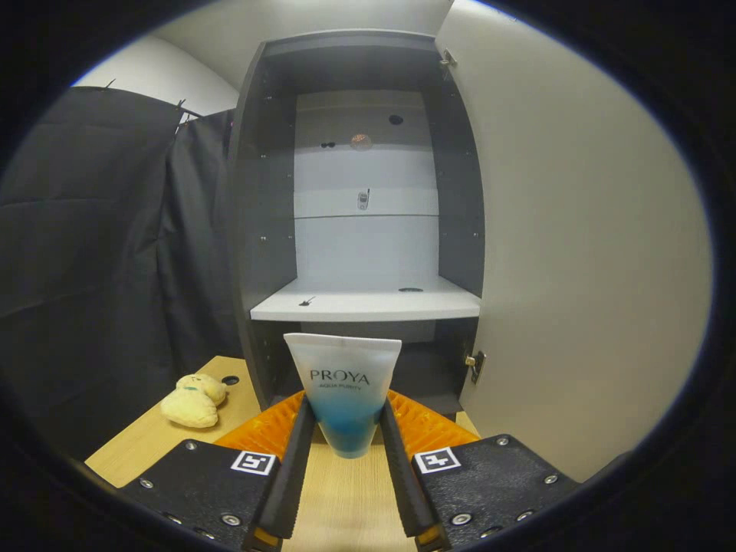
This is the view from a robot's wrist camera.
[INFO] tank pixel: No tank in view.
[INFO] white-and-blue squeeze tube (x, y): [343, 392]
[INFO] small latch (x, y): [474, 365]
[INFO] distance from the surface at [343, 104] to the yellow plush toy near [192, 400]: 89.8 centimeters.
